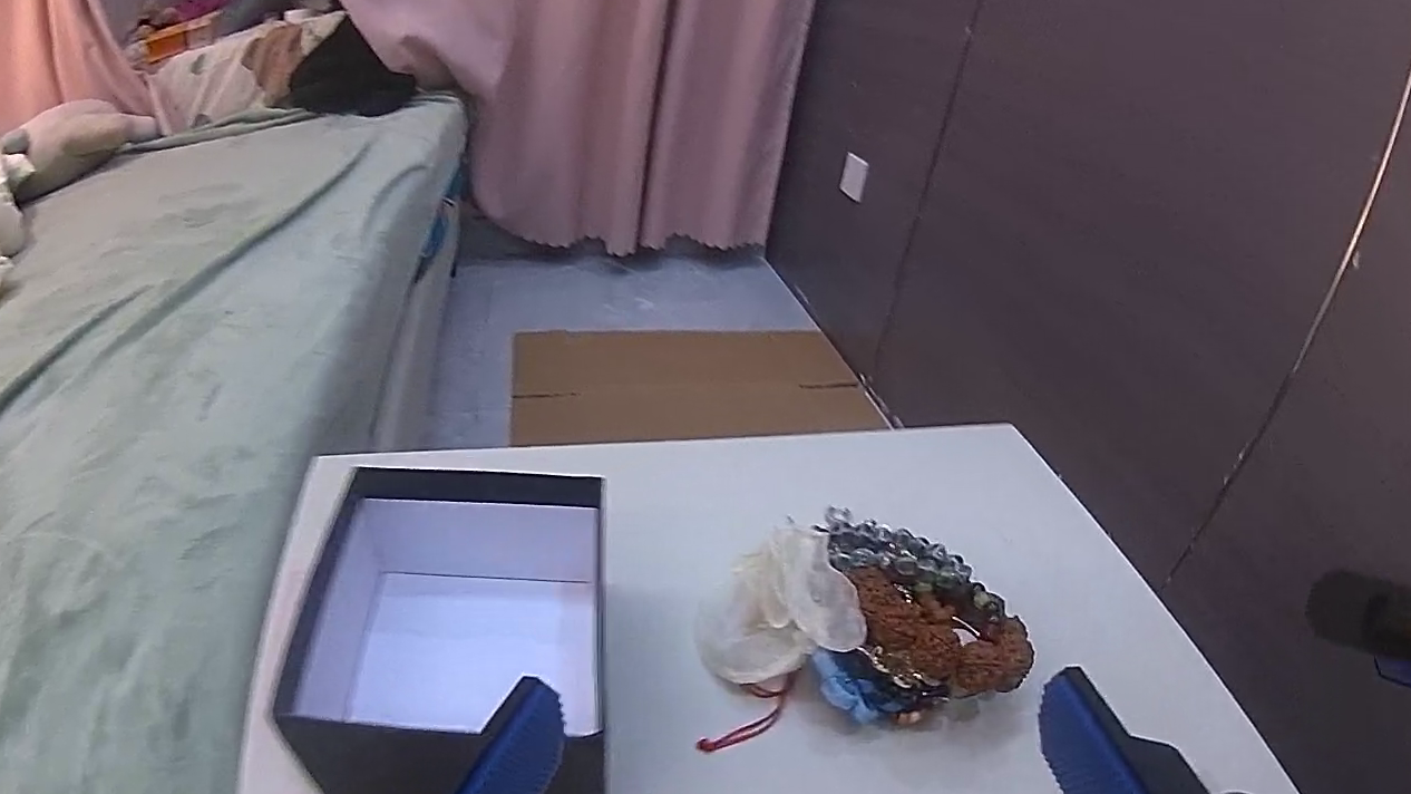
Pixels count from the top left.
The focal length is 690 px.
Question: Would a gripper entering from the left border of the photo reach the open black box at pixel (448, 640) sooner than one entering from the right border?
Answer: Yes

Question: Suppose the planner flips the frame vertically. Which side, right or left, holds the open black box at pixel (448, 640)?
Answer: Left

